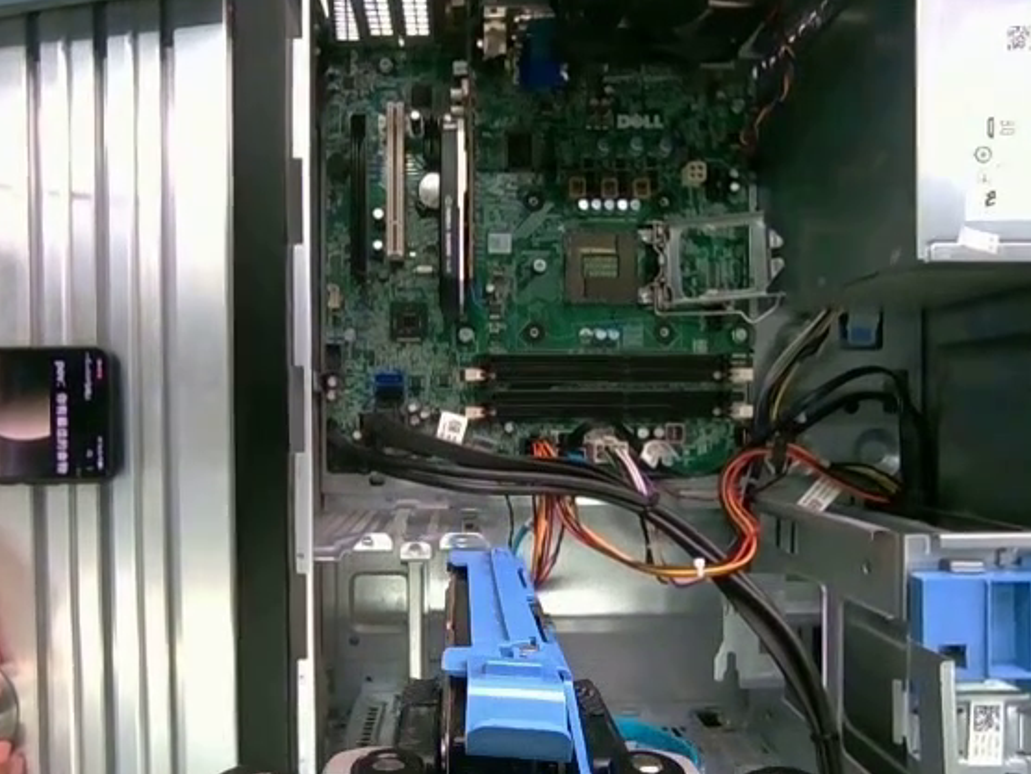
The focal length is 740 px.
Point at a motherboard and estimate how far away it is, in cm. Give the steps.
Pixel: (547, 266)
Opposite edges: (547, 56), (547, 438)
Span in the image = 438 - 56 = 382 px
Physical span ≈ 21.0 cm
Depth = focal length × physical span / span in the image = 740 × 21.0 / 382 = 40.7 cm
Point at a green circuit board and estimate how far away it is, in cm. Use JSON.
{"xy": [605, 154], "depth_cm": 41.8}
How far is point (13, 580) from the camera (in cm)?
43.6
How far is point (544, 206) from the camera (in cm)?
41.9
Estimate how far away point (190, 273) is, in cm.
43.3
